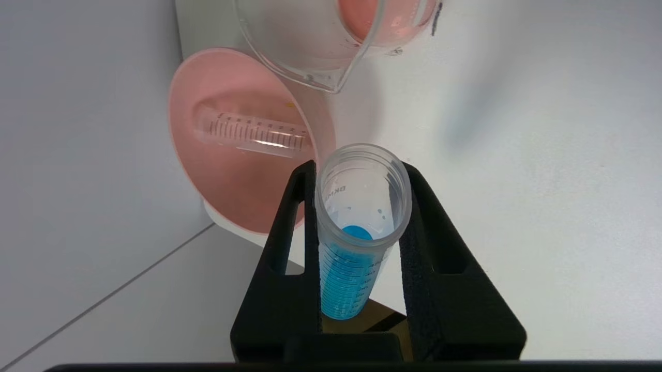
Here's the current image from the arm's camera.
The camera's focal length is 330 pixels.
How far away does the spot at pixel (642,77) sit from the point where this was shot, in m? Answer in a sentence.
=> The estimated depth of the spot at pixel (642,77) from the camera is 0.183 m.
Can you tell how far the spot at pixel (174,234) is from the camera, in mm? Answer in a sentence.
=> The depth of the spot at pixel (174,234) is 413 mm.
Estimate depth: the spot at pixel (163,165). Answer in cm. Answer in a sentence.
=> The camera is separated from the spot at pixel (163,165) by 36.8 cm.
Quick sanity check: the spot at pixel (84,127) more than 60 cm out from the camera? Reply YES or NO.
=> NO.
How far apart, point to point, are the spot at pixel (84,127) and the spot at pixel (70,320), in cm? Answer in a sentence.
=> Measured in 3D, the distance from the spot at pixel (84,127) to the spot at pixel (70,320) is 19.1 cm.
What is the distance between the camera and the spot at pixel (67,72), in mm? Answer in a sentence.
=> Along the camera's viewing axis, the spot at pixel (67,72) is 260 mm out.
